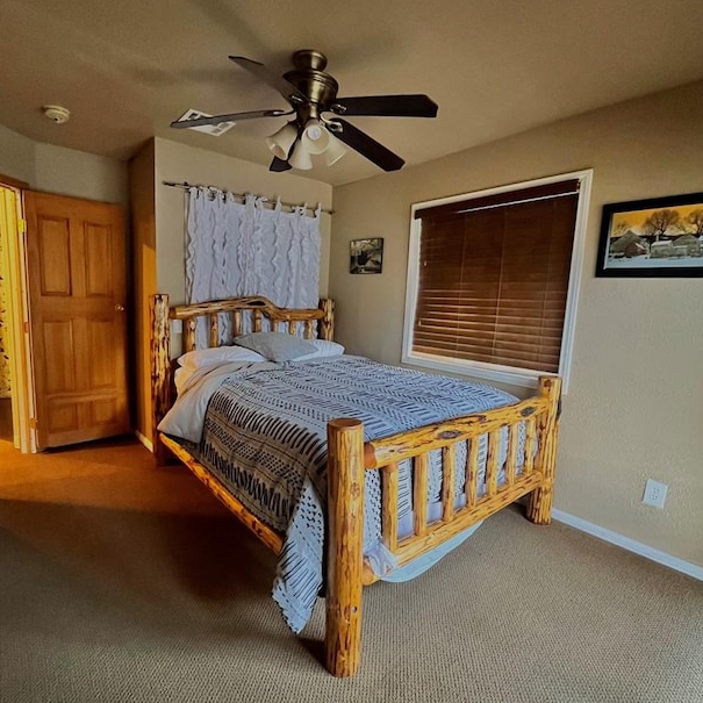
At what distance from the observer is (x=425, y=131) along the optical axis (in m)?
2.64

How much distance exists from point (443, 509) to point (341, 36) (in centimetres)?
206

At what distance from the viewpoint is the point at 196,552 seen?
207 cm

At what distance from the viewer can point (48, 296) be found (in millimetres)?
3127

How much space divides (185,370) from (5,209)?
1.92m

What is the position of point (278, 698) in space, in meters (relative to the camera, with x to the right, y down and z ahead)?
(-0.24, 1.15, 1.31)

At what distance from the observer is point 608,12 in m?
1.55

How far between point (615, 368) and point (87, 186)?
4.07m

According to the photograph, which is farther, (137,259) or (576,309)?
(137,259)

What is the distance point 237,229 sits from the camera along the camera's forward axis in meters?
3.37

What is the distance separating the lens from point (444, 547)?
1888 mm

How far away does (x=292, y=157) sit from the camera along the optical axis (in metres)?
1.88

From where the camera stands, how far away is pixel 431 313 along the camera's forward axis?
128 inches

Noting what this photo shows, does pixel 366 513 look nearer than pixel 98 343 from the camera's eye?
Yes

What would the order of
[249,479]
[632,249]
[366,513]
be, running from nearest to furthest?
1. [366,513]
2. [249,479]
3. [632,249]

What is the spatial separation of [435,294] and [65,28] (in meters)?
2.58

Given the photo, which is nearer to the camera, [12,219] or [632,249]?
[632,249]

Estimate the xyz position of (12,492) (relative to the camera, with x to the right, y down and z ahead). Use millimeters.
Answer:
(-2189, 909, 2563)

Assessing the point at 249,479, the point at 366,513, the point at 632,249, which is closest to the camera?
the point at 366,513

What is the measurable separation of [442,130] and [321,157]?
924 millimetres

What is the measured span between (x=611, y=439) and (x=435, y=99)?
215cm

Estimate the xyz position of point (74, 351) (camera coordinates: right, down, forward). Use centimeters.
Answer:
(-227, 0, 329)

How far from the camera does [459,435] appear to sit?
1730 millimetres
